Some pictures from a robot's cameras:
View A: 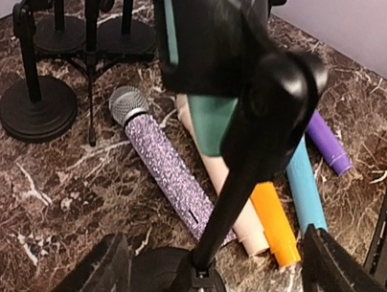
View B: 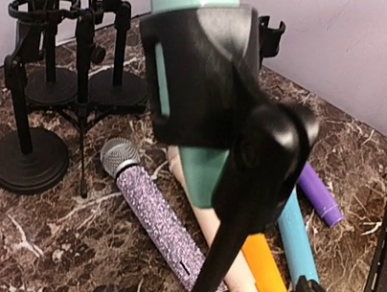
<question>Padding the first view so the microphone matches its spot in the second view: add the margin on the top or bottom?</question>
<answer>top</answer>
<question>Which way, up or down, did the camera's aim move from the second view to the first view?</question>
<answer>down</answer>
